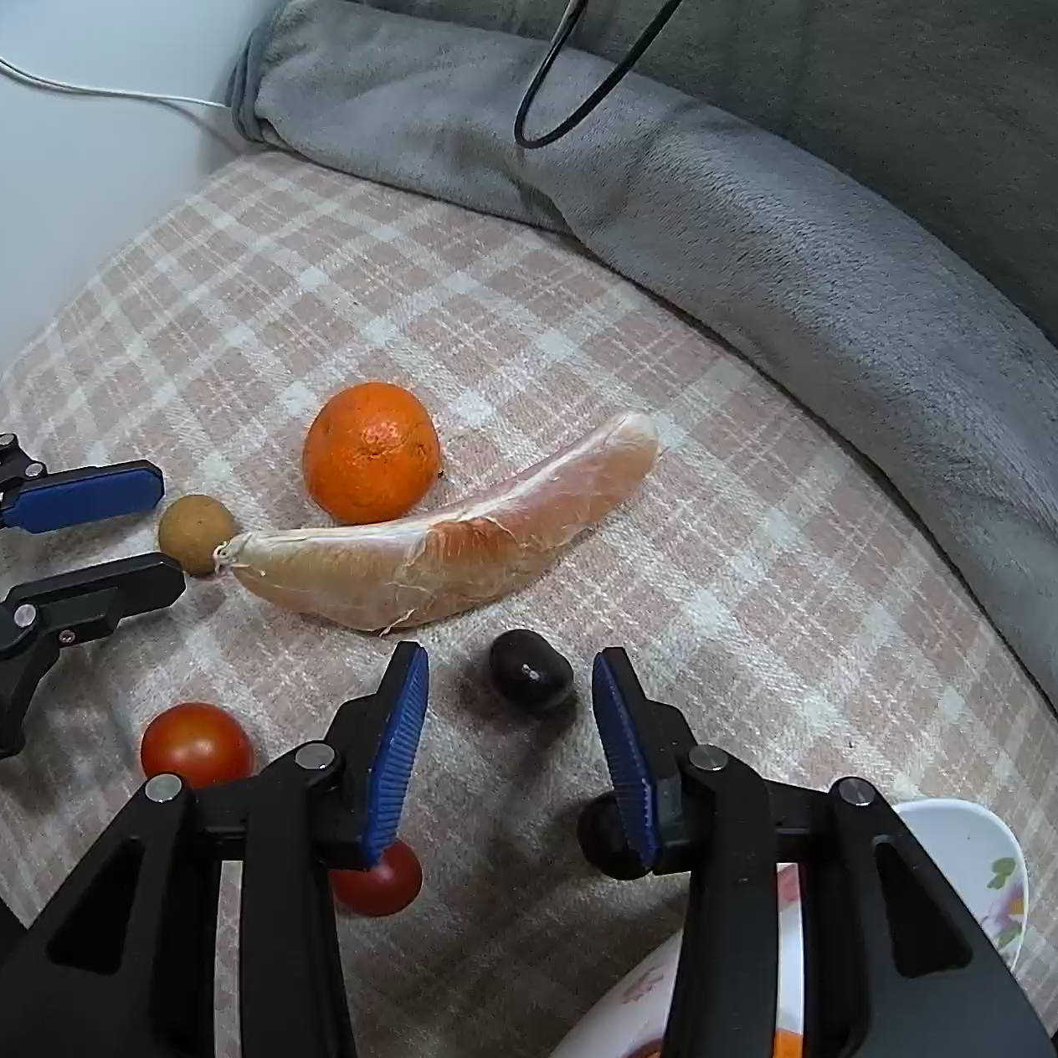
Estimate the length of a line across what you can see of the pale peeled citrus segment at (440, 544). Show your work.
True size ≈ 9.8 cm
Opposite edges: (266, 599), (641, 481)
Size in the image = √((641 − 266)² + (599 − 481)²) = 393 px
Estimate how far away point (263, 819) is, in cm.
5.8
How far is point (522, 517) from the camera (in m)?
0.119
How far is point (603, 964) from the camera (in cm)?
10.6
